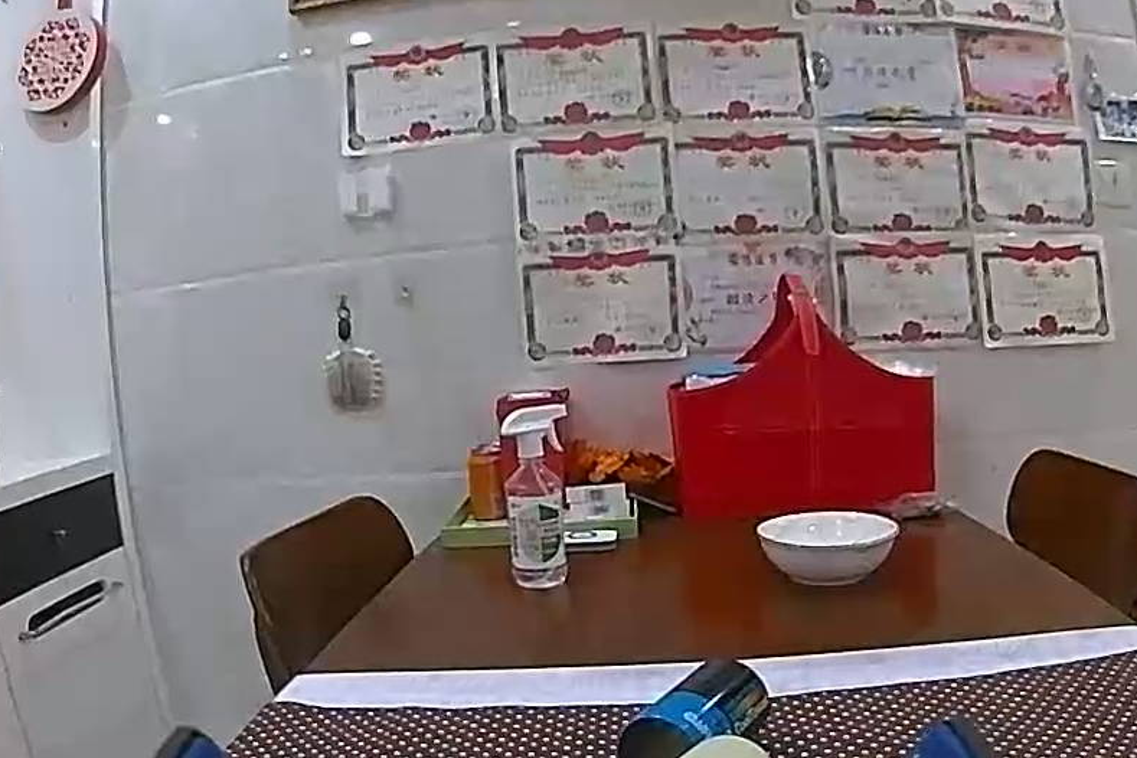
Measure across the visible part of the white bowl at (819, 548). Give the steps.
Physical size ≈ 15.0 cm
Opposite edges: (763, 549), (891, 549)
Apparent size = 891 − 763 = 128 px
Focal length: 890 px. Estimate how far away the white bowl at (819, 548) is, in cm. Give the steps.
Depth = focal length × physical size ÷ apparent size = 890 × 15.0 ÷ 128 = 104.3 cm
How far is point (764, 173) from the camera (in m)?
1.46
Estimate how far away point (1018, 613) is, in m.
0.84
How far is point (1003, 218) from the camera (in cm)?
143.8
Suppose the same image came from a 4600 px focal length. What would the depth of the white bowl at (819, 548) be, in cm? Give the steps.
Depth = focal length × physical size ÷ apparent size = 4600 × 15.0 ÷ 128 = 539.1 cm
